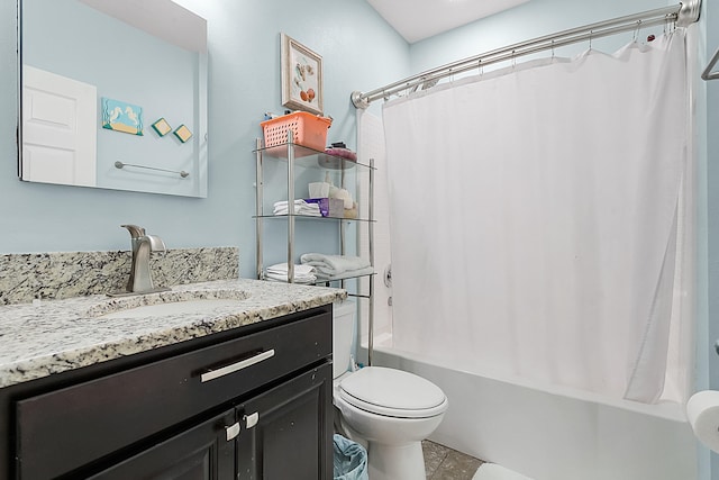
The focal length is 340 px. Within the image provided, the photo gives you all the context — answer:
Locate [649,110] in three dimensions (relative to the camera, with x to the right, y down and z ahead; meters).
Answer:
(1.19, -0.53, 1.38)

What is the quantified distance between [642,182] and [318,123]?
1.40m

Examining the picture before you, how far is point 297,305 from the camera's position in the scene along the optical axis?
889mm

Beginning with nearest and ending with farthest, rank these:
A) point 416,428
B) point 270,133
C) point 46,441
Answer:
point 46,441 → point 416,428 → point 270,133

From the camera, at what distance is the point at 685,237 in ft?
4.54

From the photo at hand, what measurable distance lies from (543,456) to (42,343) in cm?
186

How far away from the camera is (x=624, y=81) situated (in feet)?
4.70

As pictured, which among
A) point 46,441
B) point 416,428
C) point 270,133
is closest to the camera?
point 46,441

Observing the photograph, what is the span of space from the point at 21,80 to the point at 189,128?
1.47ft

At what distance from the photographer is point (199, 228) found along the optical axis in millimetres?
1300

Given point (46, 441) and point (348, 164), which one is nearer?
point (46, 441)

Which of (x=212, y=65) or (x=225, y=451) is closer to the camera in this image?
(x=225, y=451)

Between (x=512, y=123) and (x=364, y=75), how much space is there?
1048 mm

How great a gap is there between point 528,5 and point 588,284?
189 cm

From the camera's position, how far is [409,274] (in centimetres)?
197

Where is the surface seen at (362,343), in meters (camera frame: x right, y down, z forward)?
(0.02, 0.66, 2.14)

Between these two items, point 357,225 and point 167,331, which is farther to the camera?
point 357,225

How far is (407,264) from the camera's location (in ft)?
6.49

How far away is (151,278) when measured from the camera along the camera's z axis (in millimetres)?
1072

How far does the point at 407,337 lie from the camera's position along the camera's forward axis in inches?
79.0

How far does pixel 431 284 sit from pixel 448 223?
14.3 inches

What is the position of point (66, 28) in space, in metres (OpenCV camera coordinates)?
(-0.86, -0.62, 0.98)

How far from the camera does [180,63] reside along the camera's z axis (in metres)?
1.23
